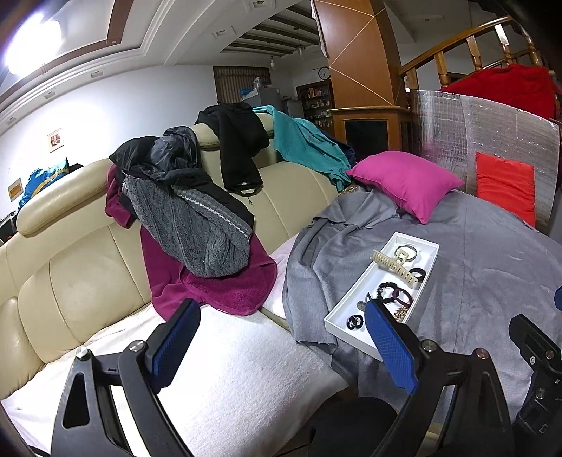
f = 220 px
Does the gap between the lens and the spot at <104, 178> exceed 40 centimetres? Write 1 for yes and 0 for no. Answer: 1
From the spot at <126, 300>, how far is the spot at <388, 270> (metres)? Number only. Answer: 0.699
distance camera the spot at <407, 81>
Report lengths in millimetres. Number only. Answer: 882
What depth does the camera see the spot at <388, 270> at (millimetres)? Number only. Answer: 472
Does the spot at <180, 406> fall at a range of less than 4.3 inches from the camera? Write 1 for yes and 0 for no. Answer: 0
